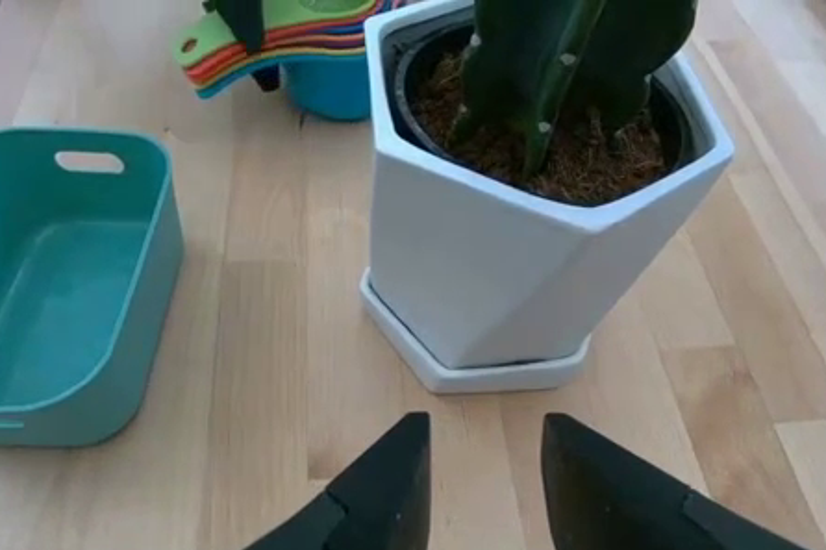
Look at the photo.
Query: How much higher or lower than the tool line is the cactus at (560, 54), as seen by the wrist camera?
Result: up: 70 millimeters
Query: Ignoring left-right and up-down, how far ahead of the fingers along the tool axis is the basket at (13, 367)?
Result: 169 millimeters
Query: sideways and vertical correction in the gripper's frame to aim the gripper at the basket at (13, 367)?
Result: left: 218 millimeters / down: 63 millimeters
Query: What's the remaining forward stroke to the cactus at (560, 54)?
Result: 100 millimeters
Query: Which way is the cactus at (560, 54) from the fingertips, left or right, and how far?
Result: right: 26 millimeters
